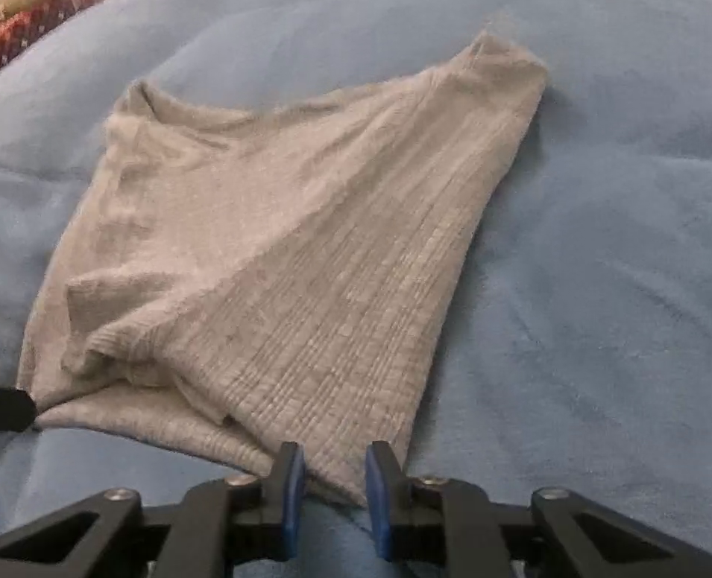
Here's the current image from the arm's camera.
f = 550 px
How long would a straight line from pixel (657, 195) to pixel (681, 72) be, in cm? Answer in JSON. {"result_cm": 14.3}
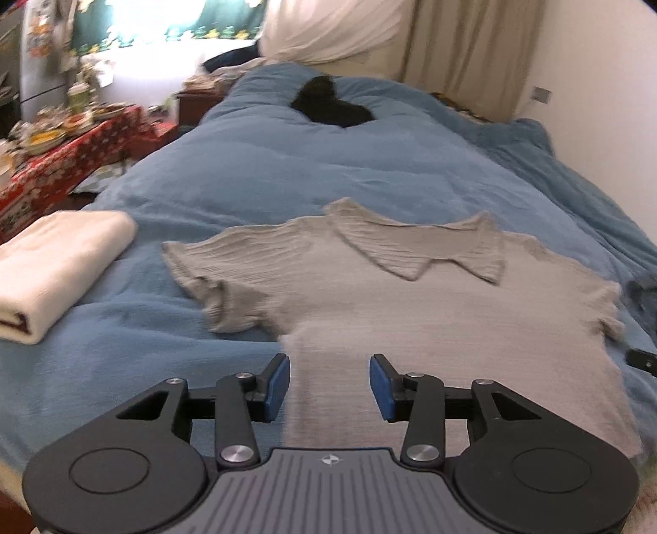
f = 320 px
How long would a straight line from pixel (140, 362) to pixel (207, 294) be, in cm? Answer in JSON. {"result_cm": 10.7}
